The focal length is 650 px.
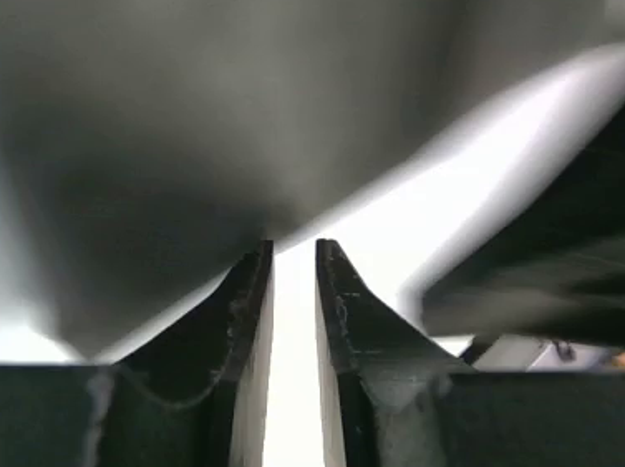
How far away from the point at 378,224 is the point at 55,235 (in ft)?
0.340

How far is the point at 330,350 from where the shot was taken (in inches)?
3.55

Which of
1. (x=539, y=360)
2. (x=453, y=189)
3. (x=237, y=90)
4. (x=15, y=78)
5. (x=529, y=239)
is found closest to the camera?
(x=15, y=78)

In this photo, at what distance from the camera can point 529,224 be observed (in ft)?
0.488

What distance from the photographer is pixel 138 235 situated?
0.127m

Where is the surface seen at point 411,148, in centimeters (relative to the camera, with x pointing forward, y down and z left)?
(17.9, -2.4, -2.7)

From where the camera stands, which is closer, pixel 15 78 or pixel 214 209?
pixel 15 78

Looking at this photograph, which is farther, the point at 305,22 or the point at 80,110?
the point at 305,22

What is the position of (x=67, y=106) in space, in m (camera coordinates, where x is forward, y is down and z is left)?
(0.098, -0.020, 0.038)

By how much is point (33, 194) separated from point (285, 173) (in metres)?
0.058

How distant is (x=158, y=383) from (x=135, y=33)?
0.054m

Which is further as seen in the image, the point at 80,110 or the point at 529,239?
the point at 529,239

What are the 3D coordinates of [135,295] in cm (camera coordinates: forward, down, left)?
(13.7, 1.3, 3.7)

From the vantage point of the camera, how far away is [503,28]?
0.565 feet

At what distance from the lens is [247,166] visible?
0.136 metres

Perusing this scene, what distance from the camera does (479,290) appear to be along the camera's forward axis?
0.158 metres

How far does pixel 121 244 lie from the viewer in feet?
0.411

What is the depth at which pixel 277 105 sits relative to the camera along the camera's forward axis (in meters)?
0.130

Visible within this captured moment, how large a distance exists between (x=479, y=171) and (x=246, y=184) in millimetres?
109

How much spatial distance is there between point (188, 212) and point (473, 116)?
0.325 ft

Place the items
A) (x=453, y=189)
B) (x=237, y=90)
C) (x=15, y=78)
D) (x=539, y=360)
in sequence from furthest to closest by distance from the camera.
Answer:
1. (x=539, y=360)
2. (x=453, y=189)
3. (x=237, y=90)
4. (x=15, y=78)

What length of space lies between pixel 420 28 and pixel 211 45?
0.059 meters

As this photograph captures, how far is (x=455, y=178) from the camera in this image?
21.1 cm
